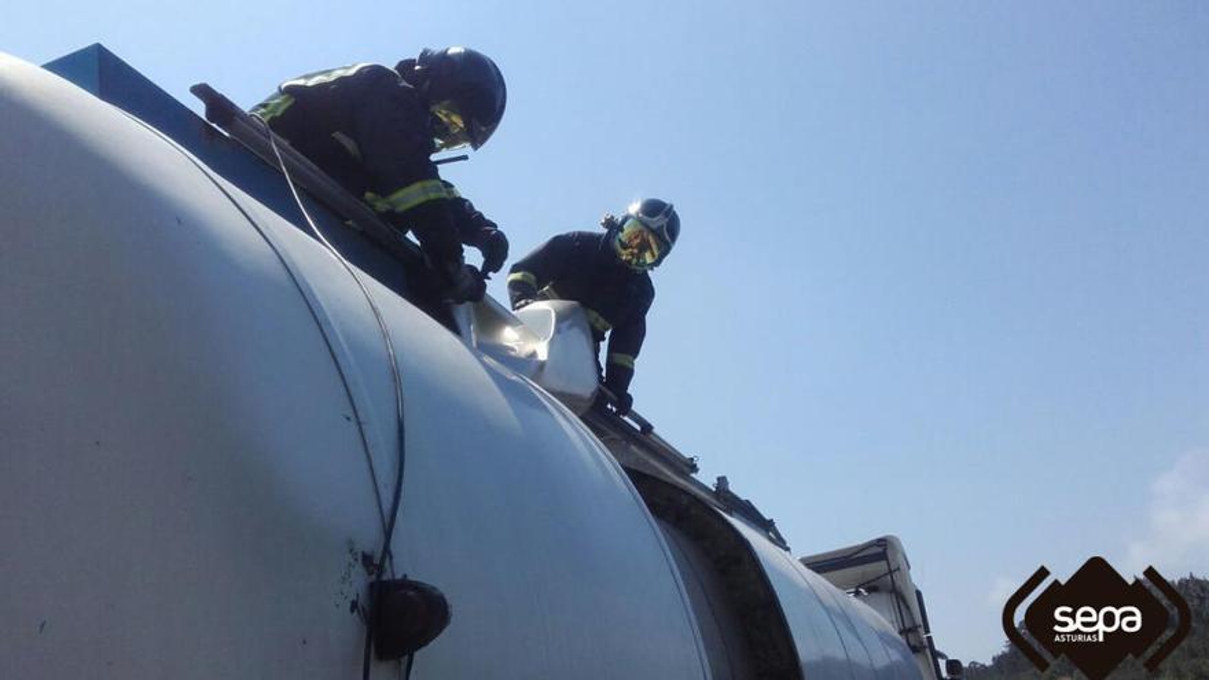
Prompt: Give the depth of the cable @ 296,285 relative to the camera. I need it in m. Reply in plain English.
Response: The estimated depth of the cable @ 296,285 from the camera is 3.97 metres.

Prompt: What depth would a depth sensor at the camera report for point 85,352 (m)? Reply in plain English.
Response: The depth of point 85,352 is 3.40 metres.

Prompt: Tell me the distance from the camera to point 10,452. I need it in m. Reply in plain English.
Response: The z-distance from the camera to point 10,452 is 3.26 metres.

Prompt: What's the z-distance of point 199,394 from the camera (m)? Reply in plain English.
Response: The camera's distance to point 199,394 comes out to 3.50 metres.

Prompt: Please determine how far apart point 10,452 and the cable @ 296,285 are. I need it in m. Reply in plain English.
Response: The Euclidean distance from point 10,452 to the cable @ 296,285 measures 0.89 metres.

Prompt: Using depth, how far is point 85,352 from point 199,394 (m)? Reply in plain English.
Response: The Euclidean distance from point 85,352 to point 199,394 measures 0.24 metres.

